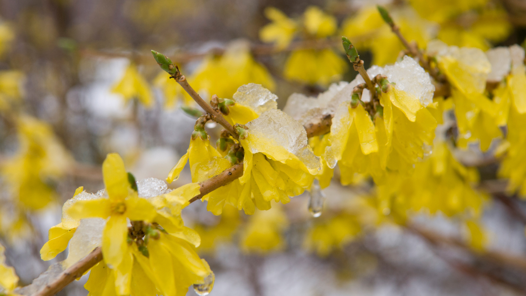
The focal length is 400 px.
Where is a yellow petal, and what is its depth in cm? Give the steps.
Location: (114, 239)
Edge pixels: (111, 266), (118, 215)
Span in the image = √((118 - 111)² + (266 - 215)²) = 51 px
Physical span ≈ 1.4 cm
Distance from the camera = focal length · physical span / span in the image = 400 · 1.4 / 51 = 11.0 cm
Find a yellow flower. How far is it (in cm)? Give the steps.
Location: (114, 209)
Edge pixels: (114, 267), (115, 153)
Span in the image = √((115 - 114)² + (267 - 153)²) = 114 px
Physical span ≈ 3.1 cm
Distance from the camera = focal length · physical span / span in the image = 400 · 3.1 / 114 = 10.9 cm
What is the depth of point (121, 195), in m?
0.112
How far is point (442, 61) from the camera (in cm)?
16.0
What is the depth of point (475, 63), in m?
0.157
